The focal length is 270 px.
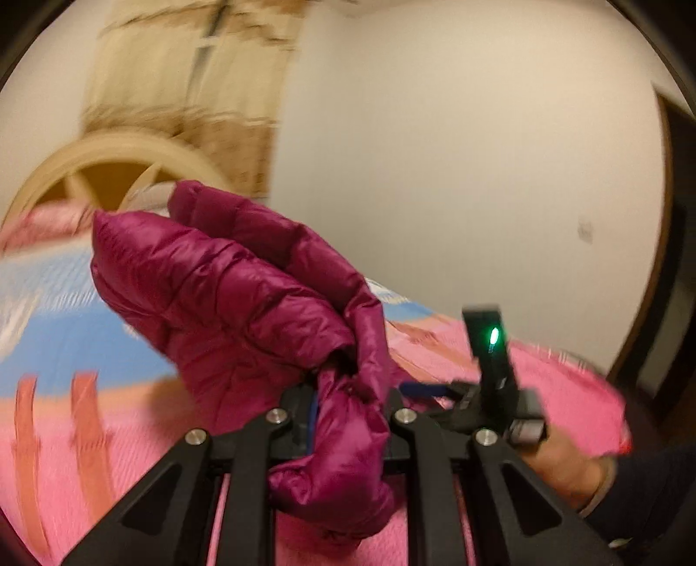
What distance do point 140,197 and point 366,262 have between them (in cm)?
149.6

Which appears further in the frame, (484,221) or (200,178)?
(200,178)

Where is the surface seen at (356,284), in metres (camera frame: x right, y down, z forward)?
(0.007, -0.005, 0.116)

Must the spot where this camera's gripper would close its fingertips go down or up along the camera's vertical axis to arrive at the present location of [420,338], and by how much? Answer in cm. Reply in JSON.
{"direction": "down", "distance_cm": 5.4}

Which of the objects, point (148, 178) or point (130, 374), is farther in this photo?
point (148, 178)

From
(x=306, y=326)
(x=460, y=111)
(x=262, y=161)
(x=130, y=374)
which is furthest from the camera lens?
(x=262, y=161)

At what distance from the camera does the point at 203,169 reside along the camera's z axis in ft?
4.746

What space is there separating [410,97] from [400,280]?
1.194 metres

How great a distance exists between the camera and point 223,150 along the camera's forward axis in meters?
1.511

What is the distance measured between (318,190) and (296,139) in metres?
0.468

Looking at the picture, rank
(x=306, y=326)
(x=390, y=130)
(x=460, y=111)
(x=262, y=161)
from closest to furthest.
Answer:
(x=306, y=326) < (x=460, y=111) < (x=390, y=130) < (x=262, y=161)

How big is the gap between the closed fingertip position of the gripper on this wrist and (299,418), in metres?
0.050

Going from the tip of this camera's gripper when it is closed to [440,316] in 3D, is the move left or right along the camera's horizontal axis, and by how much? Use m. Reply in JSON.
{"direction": "right", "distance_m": 0.278}

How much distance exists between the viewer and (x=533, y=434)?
13.1 cm

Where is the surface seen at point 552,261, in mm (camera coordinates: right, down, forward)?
(1036, -174, 988)

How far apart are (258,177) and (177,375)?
1.771 m

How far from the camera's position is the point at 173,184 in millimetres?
1245

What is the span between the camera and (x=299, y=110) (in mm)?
1734

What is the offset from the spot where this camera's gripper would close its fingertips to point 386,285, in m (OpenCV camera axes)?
(0.303, -0.110, 1.605)

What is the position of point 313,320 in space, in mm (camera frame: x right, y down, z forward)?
(-10, 9, 104)

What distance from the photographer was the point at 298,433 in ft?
0.251

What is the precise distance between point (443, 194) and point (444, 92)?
649 millimetres

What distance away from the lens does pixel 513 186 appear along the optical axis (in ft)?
3.446

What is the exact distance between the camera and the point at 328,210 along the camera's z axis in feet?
6.512

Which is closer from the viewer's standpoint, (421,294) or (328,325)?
(328,325)

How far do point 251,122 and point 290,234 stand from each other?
76.10 inches

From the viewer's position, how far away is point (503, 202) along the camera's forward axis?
1110mm
